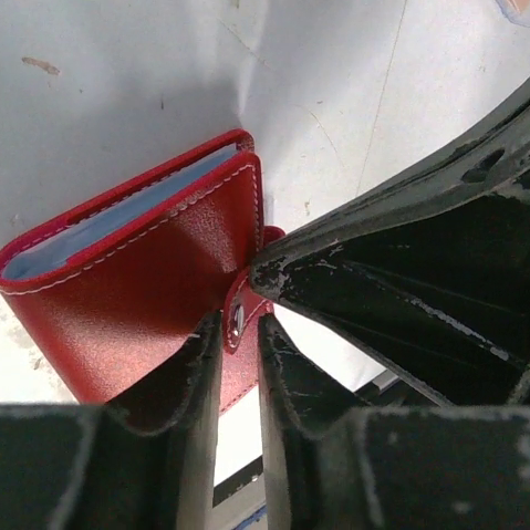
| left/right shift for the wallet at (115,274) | 3.0 centimeters to the left. |
